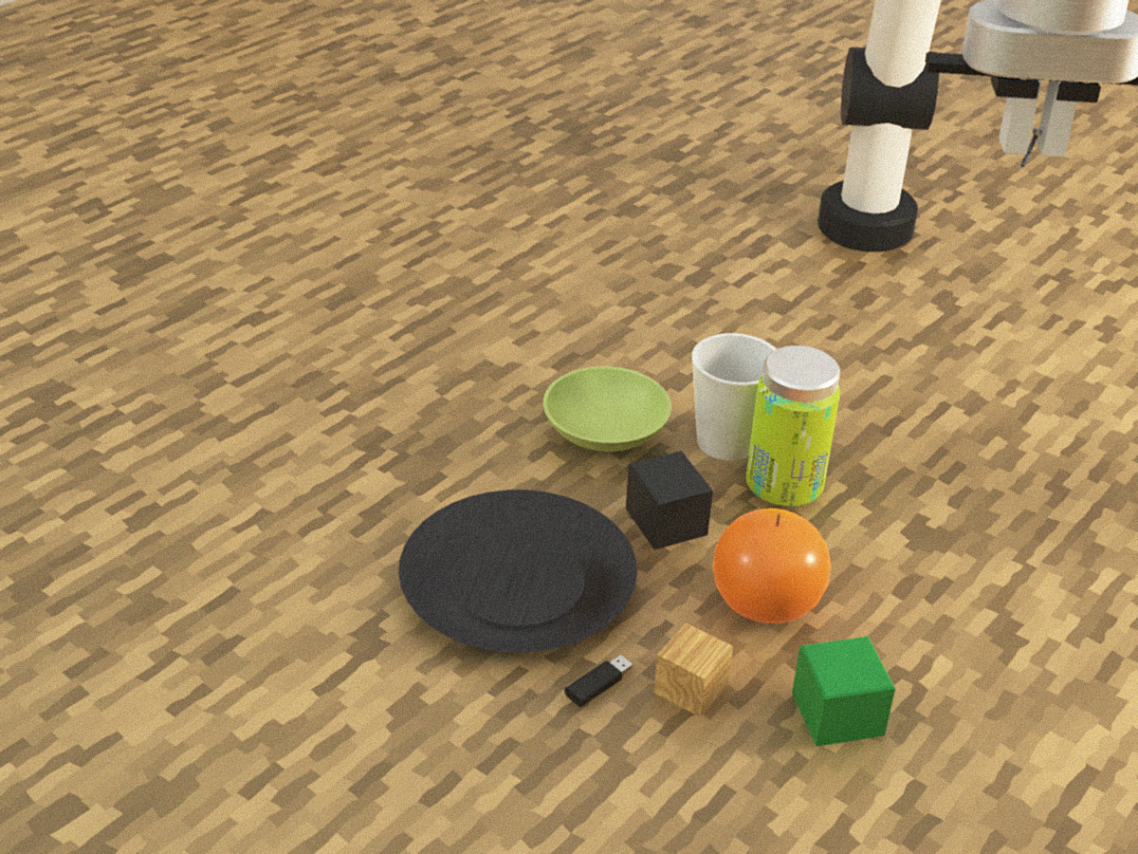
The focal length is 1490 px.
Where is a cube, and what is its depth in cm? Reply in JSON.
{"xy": [692, 669], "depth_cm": 97.5}
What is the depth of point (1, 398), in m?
1.25
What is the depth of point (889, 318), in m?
1.39
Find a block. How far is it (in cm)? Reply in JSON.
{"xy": [669, 499], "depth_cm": 109.7}
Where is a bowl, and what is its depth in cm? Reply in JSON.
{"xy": [607, 408], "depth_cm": 125.6}
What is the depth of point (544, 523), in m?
1.13
